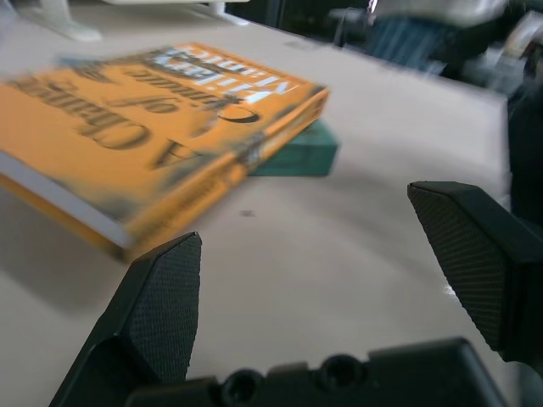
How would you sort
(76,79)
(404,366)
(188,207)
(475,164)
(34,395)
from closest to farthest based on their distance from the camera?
1. (404,366)
2. (34,395)
3. (188,207)
4. (76,79)
5. (475,164)

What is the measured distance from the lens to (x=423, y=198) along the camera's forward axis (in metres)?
0.097

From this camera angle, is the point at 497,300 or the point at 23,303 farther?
the point at 23,303

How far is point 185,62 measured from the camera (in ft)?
0.928

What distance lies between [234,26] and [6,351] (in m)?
0.675

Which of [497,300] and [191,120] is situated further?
[191,120]

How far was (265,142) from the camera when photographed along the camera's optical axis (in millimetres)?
215

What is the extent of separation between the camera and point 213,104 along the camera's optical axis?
0.227 metres

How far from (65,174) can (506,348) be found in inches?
6.42

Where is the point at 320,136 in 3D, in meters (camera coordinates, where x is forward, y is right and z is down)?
(0.293, 0.042, -0.062)

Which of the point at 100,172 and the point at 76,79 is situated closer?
the point at 100,172

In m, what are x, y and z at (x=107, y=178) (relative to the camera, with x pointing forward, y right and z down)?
(0.147, -0.073, -0.013)

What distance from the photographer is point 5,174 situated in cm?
15.3

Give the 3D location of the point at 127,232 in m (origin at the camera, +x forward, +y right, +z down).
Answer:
(0.128, -0.056, 0.010)

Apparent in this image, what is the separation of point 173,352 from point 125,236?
6.5cm

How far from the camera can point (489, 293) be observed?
0.226 feet

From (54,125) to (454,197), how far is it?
0.617 ft

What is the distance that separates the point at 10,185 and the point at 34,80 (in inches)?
3.67

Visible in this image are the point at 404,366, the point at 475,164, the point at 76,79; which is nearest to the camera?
the point at 404,366

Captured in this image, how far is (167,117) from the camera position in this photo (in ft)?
0.657

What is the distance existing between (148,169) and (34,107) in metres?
0.089

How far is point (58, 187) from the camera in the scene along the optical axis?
0.454 feet

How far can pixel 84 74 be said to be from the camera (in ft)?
0.750
